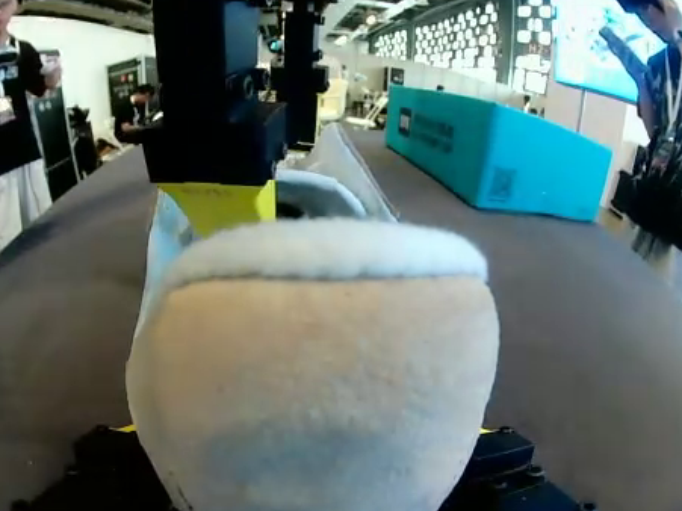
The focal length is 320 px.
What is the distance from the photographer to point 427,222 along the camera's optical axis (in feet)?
1.09

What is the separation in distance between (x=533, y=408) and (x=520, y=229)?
270 millimetres

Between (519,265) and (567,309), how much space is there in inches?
2.65

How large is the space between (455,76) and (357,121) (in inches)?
107.69

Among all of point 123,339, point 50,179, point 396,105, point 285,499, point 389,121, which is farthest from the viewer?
point 50,179

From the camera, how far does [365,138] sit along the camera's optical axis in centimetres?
74.7

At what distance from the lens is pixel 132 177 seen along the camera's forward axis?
455 mm

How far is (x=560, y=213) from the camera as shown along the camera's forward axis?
1.378 feet

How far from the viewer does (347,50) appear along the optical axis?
16.289 ft

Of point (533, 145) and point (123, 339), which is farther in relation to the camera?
point (533, 145)

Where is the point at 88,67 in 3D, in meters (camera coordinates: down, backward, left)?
(-2.693, -2.655, 3.157)

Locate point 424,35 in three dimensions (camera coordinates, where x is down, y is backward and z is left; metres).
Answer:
(-4.525, -5.216, -1.800)

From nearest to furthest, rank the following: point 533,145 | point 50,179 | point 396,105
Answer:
point 533,145
point 396,105
point 50,179

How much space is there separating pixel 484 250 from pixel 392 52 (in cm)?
675.6

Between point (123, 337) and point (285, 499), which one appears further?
point (123, 337)

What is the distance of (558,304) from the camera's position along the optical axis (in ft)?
0.74

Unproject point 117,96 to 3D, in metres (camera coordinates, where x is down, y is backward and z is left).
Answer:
(-2.492, -3.375, 3.114)

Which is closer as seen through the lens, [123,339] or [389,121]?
[123,339]

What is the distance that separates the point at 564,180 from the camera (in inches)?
15.32

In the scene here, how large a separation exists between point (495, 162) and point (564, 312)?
211 millimetres

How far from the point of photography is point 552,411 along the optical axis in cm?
13.7

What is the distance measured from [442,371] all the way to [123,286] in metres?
0.24

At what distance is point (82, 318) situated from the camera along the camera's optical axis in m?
0.17
